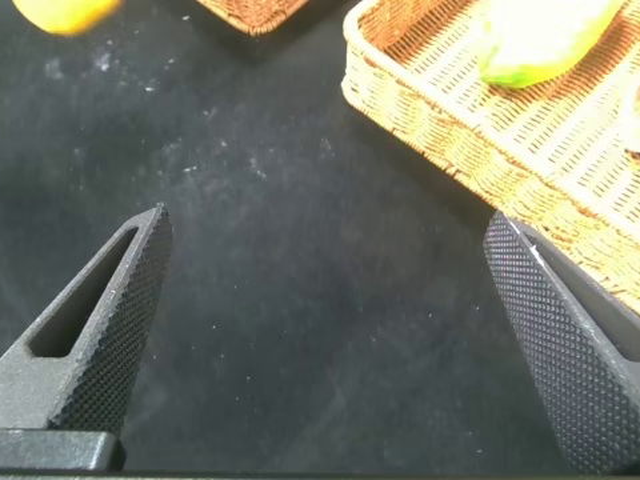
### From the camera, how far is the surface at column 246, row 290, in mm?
Roughly 321mm.

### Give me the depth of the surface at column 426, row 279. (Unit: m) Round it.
Roughly 0.32m.

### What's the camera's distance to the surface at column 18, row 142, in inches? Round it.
Roughly 15in.

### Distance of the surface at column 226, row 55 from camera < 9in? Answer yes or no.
No.

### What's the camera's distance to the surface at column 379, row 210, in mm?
Roughly 345mm.

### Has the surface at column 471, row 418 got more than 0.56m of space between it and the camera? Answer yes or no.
No.

